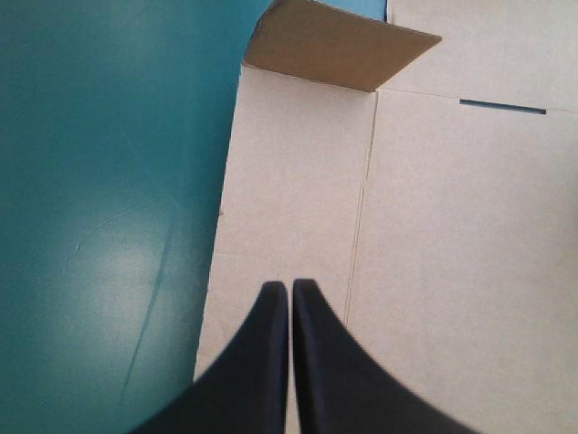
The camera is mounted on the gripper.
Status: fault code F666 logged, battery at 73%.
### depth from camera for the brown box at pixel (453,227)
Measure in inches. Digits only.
12.4

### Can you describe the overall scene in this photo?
A piece of brown cardboard with creases and a folded-up flap lies on a dark teal surface. Dark, blurry gripper fingers reach in from the bottom of the view. No other objects are clearly visible.

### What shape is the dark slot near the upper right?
It is a long, narrow, straight slit.

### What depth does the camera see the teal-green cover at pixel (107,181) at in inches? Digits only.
13.2

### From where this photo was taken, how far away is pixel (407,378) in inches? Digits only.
12.4

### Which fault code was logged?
The logged fault code is F666.

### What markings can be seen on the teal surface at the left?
It has faint, thin lines that look like scratches or scuffs, some of them curved.

